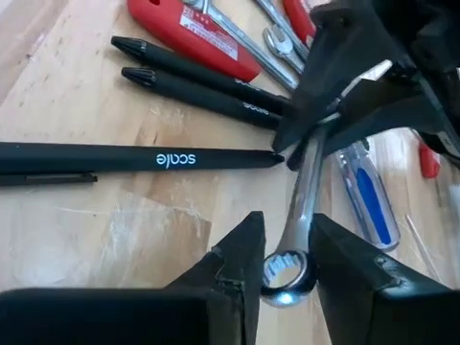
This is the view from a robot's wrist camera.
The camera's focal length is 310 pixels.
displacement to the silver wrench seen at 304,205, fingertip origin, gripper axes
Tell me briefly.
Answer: 0.008 metres to the right, 0.001 metres up and 0.015 metres forward, relative to the hand.
